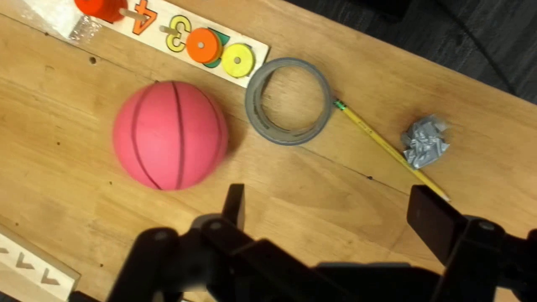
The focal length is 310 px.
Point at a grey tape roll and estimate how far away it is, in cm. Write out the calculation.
Position in the image: (256, 100)
Endpoints: (261, 65), (314, 136)
Apparent size = √((314 - 261)² + (136 - 65)²) = 89 px
Physical size ≈ 9.1 cm
Depth = focal length · physical size / apparent size = 310 · 9.1 / 89 = 31.7 cm
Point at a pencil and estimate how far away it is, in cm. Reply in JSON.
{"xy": [377, 138], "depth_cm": 35.1}
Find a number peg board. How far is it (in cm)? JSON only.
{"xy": [261, 54], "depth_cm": 34.5}
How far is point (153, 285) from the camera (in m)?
0.085
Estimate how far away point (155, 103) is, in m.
0.298
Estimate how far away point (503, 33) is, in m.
1.064
